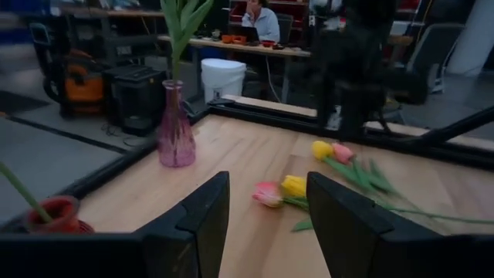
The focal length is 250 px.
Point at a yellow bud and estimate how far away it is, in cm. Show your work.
Position in the image: (323, 151)
Edge pixels: (313, 152), (331, 146)
Apparent span = √((331 − 313)² + (152 − 146)²) = 19 px
Actual span ≈ 3.7 cm
Depth = focal length × actual span / apparent span = 250 × 3.7 / 19 = 48.7 cm
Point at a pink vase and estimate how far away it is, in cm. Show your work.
Position in the image: (175, 136)
Edge pixels: (177, 81), (177, 167)
Apparent span = 167 − 81 = 86 px
Actual span ≈ 14.7 cm
Depth = focal length × actual span / apparent span = 250 × 14.7 / 86 = 42.7 cm
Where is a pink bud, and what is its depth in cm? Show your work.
Position in the image: (343, 154)
Edge pixels: (333, 148), (350, 159)
Apparent span = √((350 − 333)² + (159 − 148)²) = 20 px
Actual span ≈ 3.8 cm
Depth = focal length × actual span / apparent span = 250 × 3.8 / 20 = 47.5 cm
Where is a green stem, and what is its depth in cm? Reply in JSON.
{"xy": [28, 198], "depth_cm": 18.7}
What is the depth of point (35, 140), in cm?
206.4
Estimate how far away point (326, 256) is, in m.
0.09
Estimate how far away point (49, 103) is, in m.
2.76
